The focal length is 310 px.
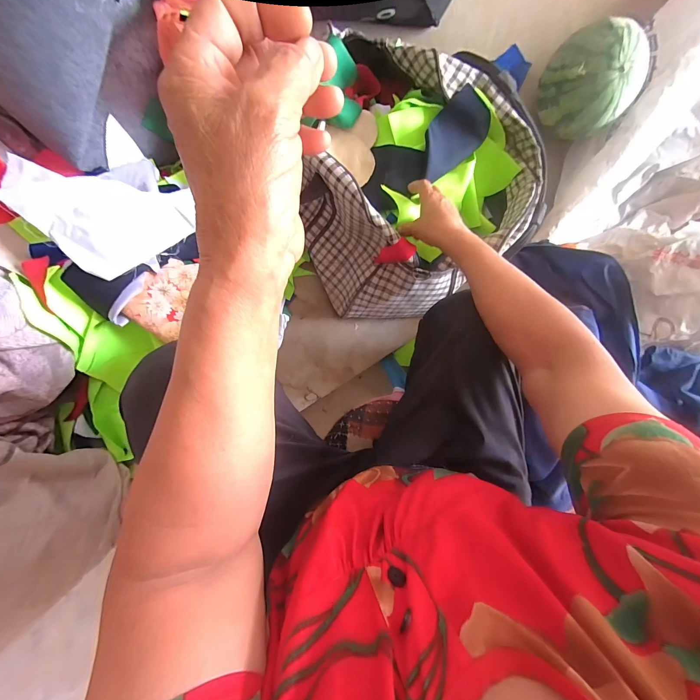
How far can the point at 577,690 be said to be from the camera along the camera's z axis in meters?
0.121

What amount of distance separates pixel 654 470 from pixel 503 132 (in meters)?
0.533

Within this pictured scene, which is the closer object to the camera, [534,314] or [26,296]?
[534,314]

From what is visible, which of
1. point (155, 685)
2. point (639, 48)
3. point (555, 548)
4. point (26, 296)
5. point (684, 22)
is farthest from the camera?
point (684, 22)

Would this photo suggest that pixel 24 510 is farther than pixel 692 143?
No

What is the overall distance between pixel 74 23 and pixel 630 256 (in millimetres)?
801

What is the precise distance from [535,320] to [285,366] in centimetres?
47.1

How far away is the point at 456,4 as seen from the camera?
24.53 inches

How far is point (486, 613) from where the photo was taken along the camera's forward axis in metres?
0.153

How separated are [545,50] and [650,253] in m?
0.506

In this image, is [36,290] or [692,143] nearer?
[36,290]

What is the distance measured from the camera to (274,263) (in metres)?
0.149

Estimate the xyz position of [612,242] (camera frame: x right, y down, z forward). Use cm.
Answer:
(47.7, -19.6, 55.5)

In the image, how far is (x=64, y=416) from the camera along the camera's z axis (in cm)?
48.4

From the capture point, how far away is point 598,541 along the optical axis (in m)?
0.177

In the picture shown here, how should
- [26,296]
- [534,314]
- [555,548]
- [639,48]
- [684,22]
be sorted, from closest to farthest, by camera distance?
[555,548], [534,314], [26,296], [639,48], [684,22]

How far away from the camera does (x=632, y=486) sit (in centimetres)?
18.8

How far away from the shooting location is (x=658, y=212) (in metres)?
0.717

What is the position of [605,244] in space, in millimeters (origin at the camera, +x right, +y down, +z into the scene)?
(473, -195, 565)

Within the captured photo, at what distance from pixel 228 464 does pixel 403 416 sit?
26.6cm

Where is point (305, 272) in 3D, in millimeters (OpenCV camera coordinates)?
(-93, -161, 632)

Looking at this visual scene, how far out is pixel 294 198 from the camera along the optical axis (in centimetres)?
14.2

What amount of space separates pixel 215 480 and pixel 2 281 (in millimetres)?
436
